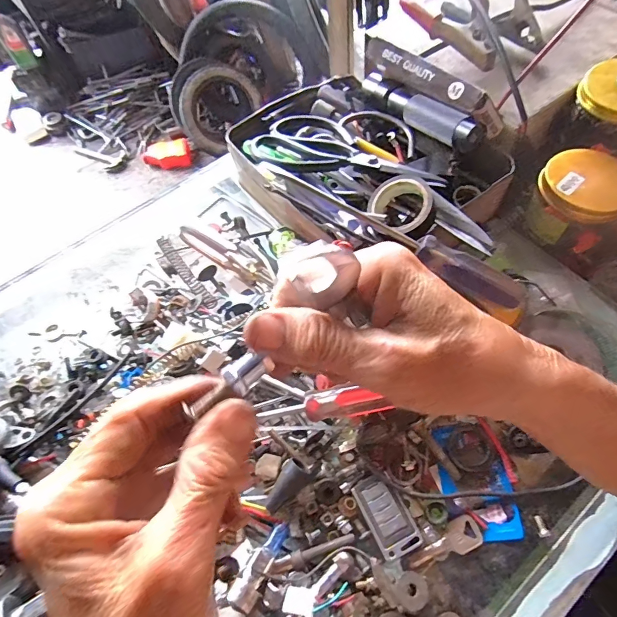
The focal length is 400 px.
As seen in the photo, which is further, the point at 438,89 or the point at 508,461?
the point at 438,89

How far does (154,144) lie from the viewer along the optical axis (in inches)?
79.62

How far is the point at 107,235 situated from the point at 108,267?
4.6 centimetres

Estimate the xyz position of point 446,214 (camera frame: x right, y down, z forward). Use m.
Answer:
(0.122, -0.081, 0.350)

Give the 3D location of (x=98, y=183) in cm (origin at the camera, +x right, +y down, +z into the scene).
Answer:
(-98.2, -58.2, 200.3)

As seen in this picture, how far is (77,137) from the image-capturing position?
84.69 inches

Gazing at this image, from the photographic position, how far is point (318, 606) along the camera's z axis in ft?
0.852

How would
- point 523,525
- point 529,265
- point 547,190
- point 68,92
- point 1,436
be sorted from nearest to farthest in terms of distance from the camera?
1. point 523,525
2. point 1,436
3. point 547,190
4. point 529,265
5. point 68,92

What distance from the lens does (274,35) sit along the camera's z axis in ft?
6.893

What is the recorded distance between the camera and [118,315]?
0.406 meters

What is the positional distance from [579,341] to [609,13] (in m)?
0.412

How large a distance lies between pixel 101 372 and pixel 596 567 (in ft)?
1.413

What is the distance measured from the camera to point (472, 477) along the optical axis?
11.86 inches

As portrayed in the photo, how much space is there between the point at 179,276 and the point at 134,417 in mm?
282

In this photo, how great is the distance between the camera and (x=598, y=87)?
39.2 cm

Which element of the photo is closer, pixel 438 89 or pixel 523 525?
pixel 523 525

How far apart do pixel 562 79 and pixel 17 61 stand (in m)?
2.465

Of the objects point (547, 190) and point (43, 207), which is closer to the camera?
point (547, 190)

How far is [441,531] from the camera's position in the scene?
0.937ft

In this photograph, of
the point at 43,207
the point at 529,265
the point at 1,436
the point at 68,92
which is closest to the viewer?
the point at 1,436

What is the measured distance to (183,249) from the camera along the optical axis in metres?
0.441

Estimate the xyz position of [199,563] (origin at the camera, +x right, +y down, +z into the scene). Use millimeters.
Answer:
(-36, 85, 132)

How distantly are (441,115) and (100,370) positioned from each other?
0.396 metres
